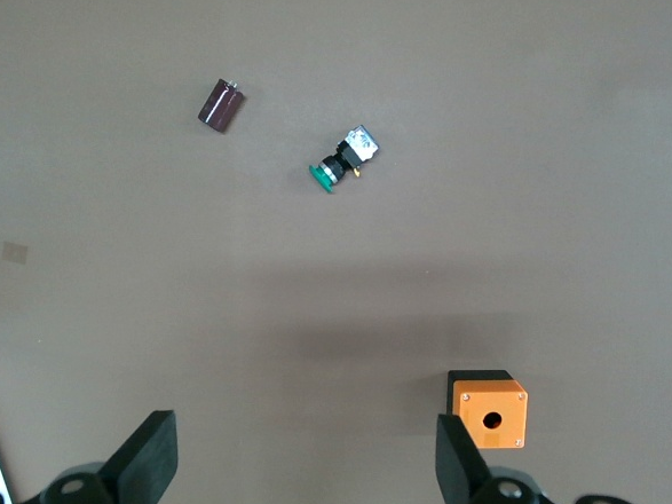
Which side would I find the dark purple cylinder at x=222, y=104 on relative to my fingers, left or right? Left
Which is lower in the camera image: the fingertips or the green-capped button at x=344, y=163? The fingertips
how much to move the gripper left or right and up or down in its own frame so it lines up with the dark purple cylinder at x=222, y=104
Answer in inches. Left by 4.6 inches, up by 7.7 inches
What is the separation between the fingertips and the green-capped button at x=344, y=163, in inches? 14.9 inches
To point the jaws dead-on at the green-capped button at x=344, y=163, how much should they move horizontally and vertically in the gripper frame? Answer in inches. Right by 0.8 inches, up by 5.2 inches
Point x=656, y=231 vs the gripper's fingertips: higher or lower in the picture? Higher
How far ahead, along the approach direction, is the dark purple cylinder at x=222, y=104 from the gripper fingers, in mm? 354 millimeters
